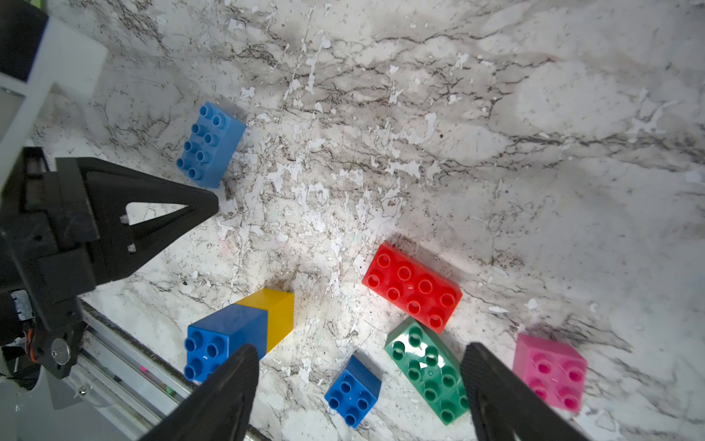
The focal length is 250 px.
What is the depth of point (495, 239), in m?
0.176
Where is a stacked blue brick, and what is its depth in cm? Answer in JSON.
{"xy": [225, 340], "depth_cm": 14.7}
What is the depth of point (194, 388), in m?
0.255
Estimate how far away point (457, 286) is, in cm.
18.3
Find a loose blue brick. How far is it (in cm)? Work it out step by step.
Location: (352, 389)
Opposite edges: (336, 380), (372, 406)
Apparent size = √((372 - 336)² + (406 - 380)²) = 44 px
Actual size ≈ 3.1 cm
Distance from the camera = focal length × actual size / apparent size = 250 × 3.1 / 44 = 17.6 cm
